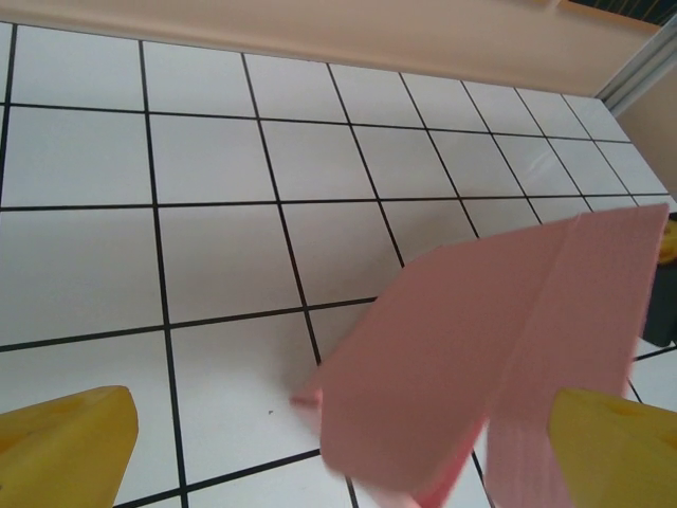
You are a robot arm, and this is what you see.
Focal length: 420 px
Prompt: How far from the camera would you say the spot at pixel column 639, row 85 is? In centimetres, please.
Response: 68.5 centimetres

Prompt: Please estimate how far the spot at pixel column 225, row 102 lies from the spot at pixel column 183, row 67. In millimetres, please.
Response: 57 millimetres

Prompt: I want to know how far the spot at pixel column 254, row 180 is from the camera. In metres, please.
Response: 0.368 metres

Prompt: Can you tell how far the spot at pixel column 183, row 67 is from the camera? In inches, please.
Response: 16.1 inches

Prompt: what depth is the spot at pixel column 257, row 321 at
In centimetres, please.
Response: 30.5 centimetres

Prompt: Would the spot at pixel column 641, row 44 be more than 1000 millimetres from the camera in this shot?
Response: nope

